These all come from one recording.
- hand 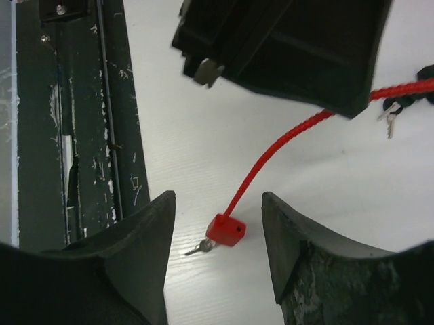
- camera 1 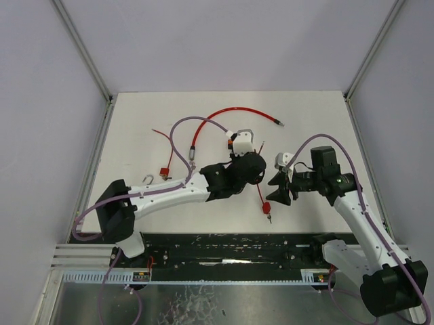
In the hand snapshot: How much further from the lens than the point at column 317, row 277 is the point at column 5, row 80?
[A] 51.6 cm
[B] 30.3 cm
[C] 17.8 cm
B
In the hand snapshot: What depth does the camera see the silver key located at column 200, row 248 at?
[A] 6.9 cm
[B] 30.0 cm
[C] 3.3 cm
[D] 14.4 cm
B
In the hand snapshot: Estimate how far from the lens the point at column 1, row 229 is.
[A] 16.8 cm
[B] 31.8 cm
B
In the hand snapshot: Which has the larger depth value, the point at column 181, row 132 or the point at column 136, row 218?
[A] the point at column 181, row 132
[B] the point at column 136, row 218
A
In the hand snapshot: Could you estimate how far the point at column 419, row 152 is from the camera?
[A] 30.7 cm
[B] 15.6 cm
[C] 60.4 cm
A
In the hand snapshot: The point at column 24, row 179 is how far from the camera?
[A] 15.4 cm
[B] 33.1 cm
B
